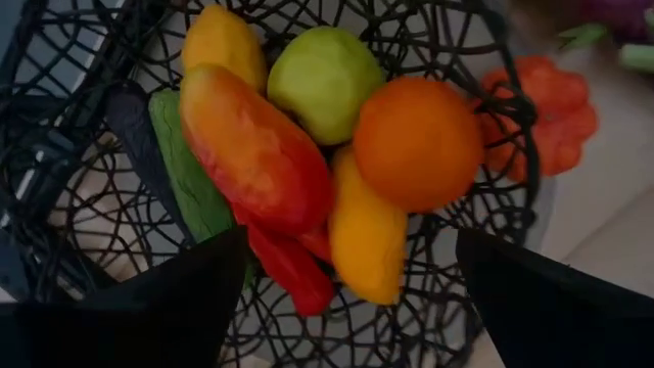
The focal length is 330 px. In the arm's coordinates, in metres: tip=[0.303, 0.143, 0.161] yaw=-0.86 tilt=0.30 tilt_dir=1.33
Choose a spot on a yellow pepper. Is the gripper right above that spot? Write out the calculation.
Yellow pepper: pixel (365, 237)
Spot straight below the gripper: (374, 200)
Offset right in the image ≈ -0.005 m
Offset up in the image ≈ -0.025 m
Image right, in the arm's axes = (cos(yaw), sin(yaw)) = (cos(-0.86), sin(-0.86)) = (0.652, -0.758)
Image up, in the arm's axes = (-sin(yaw), cos(yaw)) = (0.758, 0.652)
Move = offset right × image right + offset up × image up = -0.005 × (0.652, -0.758) + (-0.025) × (0.758, 0.652) = (-0.022, -0.013) m
Goal = tip + move = (0.303, 0.143) + (-0.022, -0.013) = (0.281, 0.130) m
Length of the move = √((-0.022)² + (-0.013)²) = 0.026 m
Lined up (within 0.02 m)? 0.026 ≥ 0.02, so no
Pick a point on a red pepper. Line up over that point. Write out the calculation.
Red pepper: pixel (291, 268)
Spot straight below the gripper: (374, 200)
Offset right in the image ≈ -0.059 m
Offset up in the image ≈ -0.052 m
Image right, in the arm's axes = (cos(yaw), sin(yaw)) = (cos(-0.86), sin(-0.86)) = (0.652, -0.758)
Image up, in the arm's axes = (-sin(yaw), cos(yaw)) = (0.758, 0.652)
Move = offset right × image right + offset up × image up = -0.059 × (0.652, -0.758) + (-0.052) × (0.758, 0.652) = (-0.078, 0.011) m
Goal = tip + move = (0.303, 0.143) + (-0.078, 0.011) = (0.225, 0.154) m
Length of the move = √((-0.078)² + 0.011²) = 0.079 m
Already lined up (within 0.02 m)? 0.079 ≥ 0.02, so no
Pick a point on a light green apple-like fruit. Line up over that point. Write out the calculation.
Light green apple-like fruit: pixel (326, 83)
Spot straight below the gripper: (374, 200)
Offset right in the image ≈ -0.028 m
Offset up in the image ≈ 0.070 m
Image right, in the arm's axes = (cos(yaw), sin(yaw)) = (cos(-0.86), sin(-0.86)) = (0.652, -0.758)
Image up, in the arm's axes = (-sin(yaw), cos(yaw)) = (0.758, 0.652)
Move = offset right × image right + offset up × image up = -0.028 × (0.652, -0.758) + 0.070 × (0.758, 0.652) = (0.035, 0.067) m
Goal = tip + move = (0.303, 0.143) + (0.035, 0.067) = (0.338, 0.210) m
Length of the move = √(0.035² + 0.067²) = 0.076 m
Already lined up (within 0.02 m)? 0.076 ≥ 0.02, so no
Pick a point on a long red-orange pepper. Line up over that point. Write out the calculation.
Long red-orange pepper: pixel (255, 153)
Spot straight below the gripper: (374, 200)
Offset right in the image ≈ -0.065 m
Offset up in the image ≈ 0.030 m
Image right, in the arm's axes = (cos(yaw), sin(yaw)) = (cos(-0.86), sin(-0.86)) = (0.652, -0.758)
Image up, in the arm's axes = (-sin(yaw), cos(yaw)) = (0.758, 0.652)
Move = offset right × image right + offset up × image up = -0.065 × (0.652, -0.758) + 0.030 × (0.758, 0.652) = (-0.020, 0.069) m
Goal = tip + move = (0.303, 0.143) + (-0.020, 0.069) = (0.283, 0.212) m
Length of the move = √((-0.020)² + 0.069²) = 0.072 m
Already lined up (within 0.02 m)? 0.072 ≥ 0.02, so no
